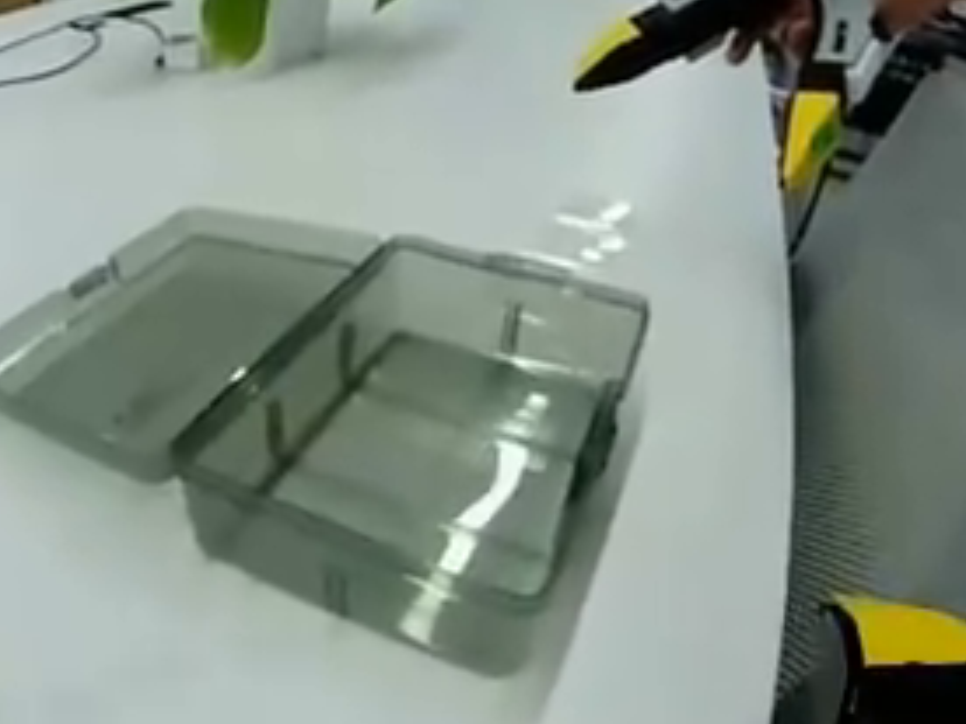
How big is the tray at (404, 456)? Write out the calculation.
Physical size ≈ 12.5 cm
Edge pixels: (266, 360), (581, 495)
Size in pixels = √((581 − 266)² + (495 − 360)²) = 343 px
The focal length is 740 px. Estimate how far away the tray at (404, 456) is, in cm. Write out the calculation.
Distance = focal length × physical size / size in pixels = 740 × 12.5 / 343 = 27.0 cm
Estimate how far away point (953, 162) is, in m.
0.30
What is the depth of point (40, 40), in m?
0.88
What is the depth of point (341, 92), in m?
0.67
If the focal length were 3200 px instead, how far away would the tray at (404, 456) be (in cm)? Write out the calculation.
Distance = focal length × physical size / size in pixels = 3200 × 12.5 / 343 = 116.6 cm
